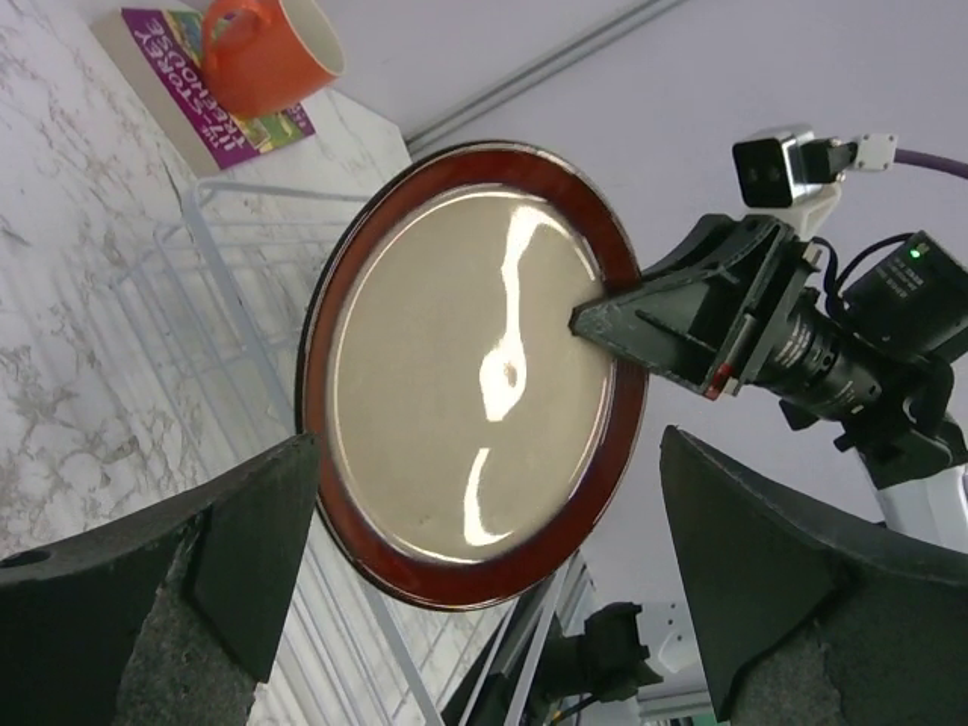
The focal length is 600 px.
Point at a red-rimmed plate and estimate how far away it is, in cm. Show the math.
Position in the image: (475, 427)
Edges: (453, 149), (485, 606)
Apparent size = √((485 - 453)² + (606 - 149)²) = 458 px
Physical size ≈ 19.0 cm
Depth = focal length × physical size / apparent size = 600 × 19.0 / 458 = 24.9 cm
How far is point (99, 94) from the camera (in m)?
0.429
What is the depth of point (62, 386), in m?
0.332
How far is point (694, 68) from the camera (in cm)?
86.3
